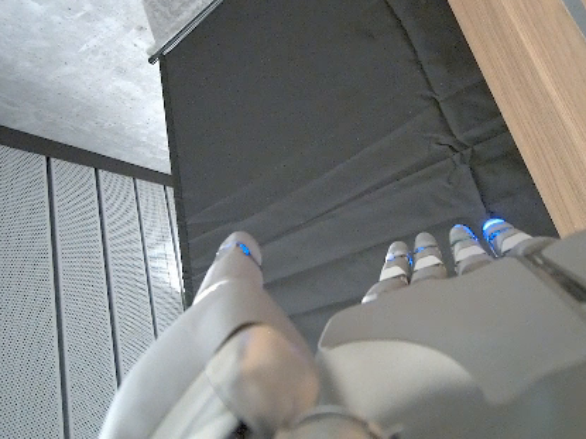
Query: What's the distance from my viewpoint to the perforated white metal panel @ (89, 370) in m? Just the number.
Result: 1.254
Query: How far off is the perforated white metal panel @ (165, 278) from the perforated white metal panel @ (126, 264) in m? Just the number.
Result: 0.223
